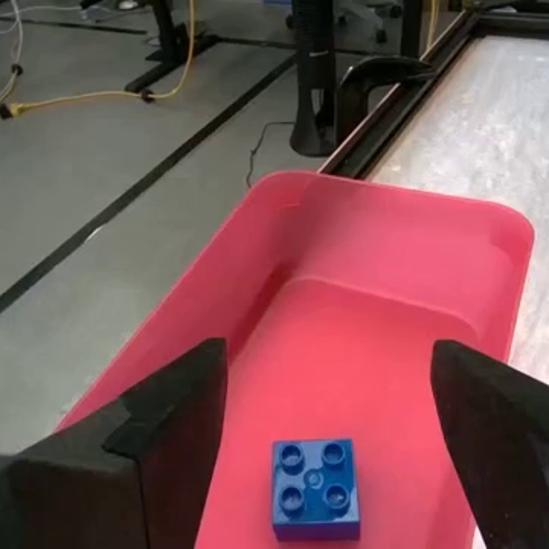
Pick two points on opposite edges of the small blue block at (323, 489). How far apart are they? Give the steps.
Real size ≈ 3.1 cm
Edge pixels: (273, 491), (355, 489)
Apparent size = sqrt((355 - 273)^2 + (491 - 489)^2) = 82 px
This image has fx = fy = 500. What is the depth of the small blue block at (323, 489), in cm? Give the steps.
Distance from the camera = focal length * real size / apparent size = 500 * 3.1 / 82 = 18.9 cm
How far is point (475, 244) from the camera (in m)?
0.227
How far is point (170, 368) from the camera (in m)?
0.089
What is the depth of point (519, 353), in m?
0.239
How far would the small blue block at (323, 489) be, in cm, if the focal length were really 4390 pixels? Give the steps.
Distance from the camera = focal length * real size / apparent size = 4390 * 3.1 / 82 = 166.0 cm
